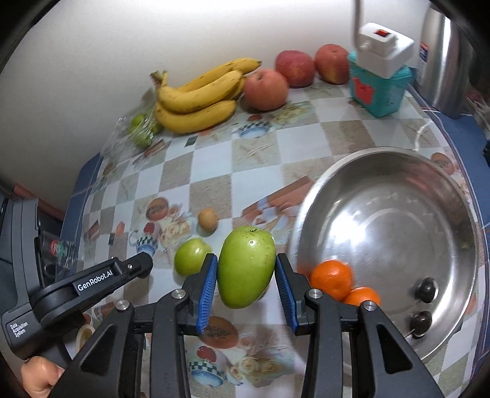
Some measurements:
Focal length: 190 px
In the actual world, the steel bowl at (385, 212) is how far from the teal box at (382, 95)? 160 mm
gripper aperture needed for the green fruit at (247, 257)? 34 mm
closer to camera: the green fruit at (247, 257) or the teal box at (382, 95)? the green fruit
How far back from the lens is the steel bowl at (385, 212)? 165 mm
